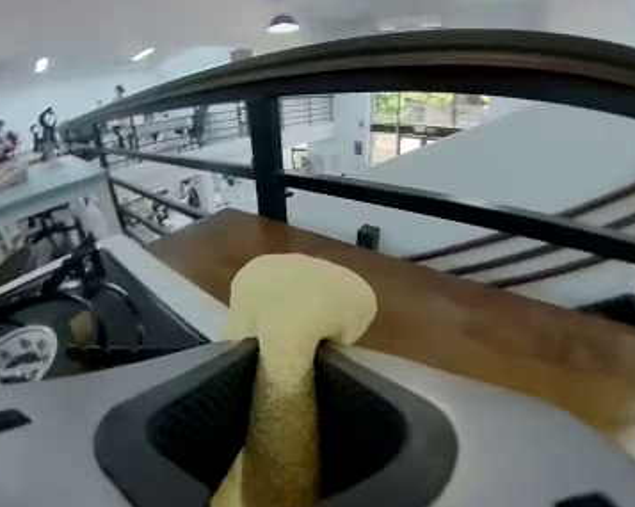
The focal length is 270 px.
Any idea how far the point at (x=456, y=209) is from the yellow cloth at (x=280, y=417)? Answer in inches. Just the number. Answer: 14.9
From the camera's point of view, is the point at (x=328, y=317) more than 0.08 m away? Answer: yep
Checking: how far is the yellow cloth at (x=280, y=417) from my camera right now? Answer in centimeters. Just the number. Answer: 9.9
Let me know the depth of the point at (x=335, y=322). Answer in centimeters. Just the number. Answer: 11.4
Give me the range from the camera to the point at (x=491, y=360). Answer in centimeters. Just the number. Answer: 22.3
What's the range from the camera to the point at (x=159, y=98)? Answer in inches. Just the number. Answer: 23.6
